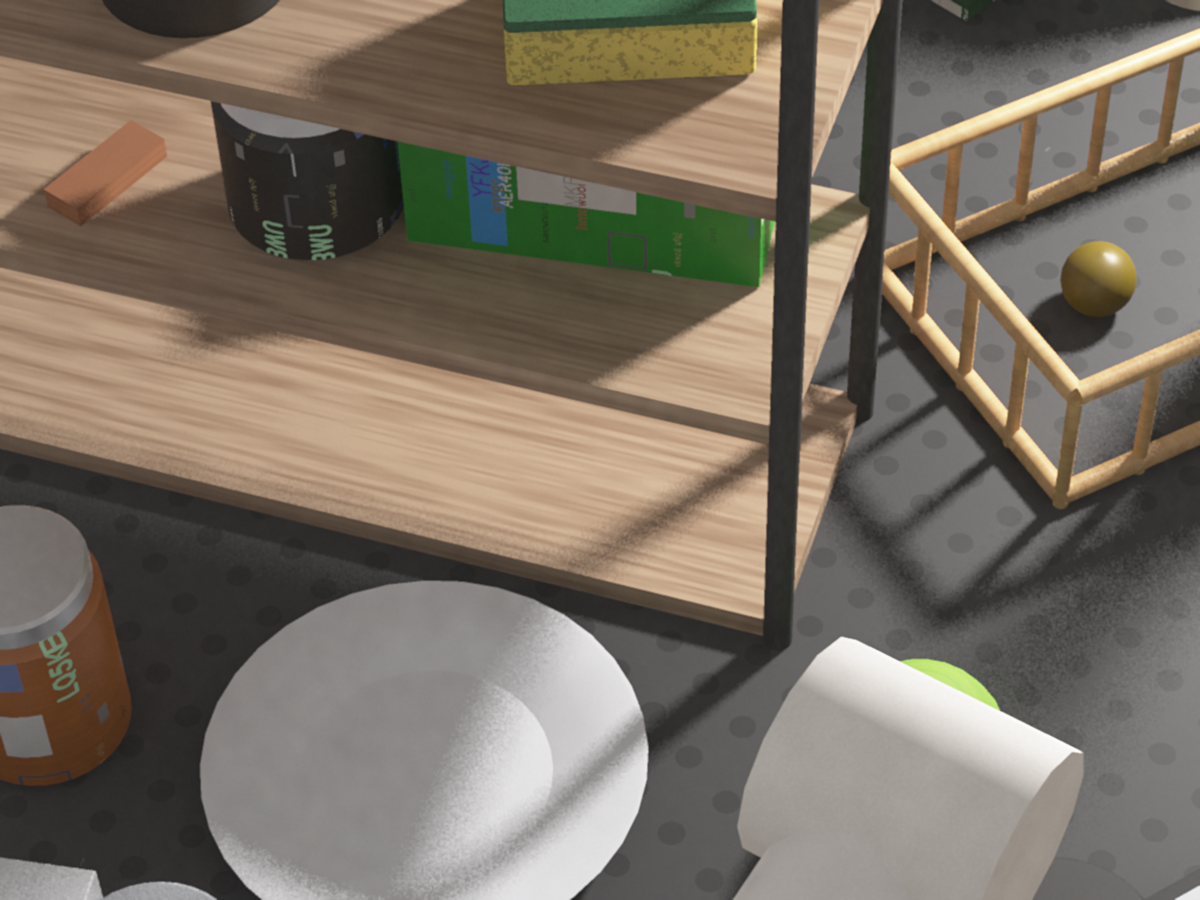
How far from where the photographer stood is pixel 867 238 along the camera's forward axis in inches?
57.40

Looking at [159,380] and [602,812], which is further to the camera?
[159,380]

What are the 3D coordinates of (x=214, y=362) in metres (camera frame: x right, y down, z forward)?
(-0.202, -0.046, 1.579)

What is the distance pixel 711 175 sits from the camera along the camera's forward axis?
4.120 ft

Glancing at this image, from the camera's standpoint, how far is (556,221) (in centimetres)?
140.3

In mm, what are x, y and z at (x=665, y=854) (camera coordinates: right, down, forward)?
(30, 186, 1390)

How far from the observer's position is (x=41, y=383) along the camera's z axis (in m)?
1.572

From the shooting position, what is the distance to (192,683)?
145.9cm

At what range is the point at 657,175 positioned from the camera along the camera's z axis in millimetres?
1258

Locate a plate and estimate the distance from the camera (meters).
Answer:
[424, 751], 1.425 meters

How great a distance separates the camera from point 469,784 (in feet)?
4.634

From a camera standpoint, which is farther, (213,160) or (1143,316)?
(1143,316)

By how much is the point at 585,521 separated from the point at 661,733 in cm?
12.6

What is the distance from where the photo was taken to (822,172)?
1.681 meters

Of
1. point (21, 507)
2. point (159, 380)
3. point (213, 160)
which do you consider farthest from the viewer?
point (159, 380)

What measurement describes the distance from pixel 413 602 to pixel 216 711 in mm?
112

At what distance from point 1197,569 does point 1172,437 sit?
76mm

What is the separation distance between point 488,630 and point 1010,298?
0.356 metres
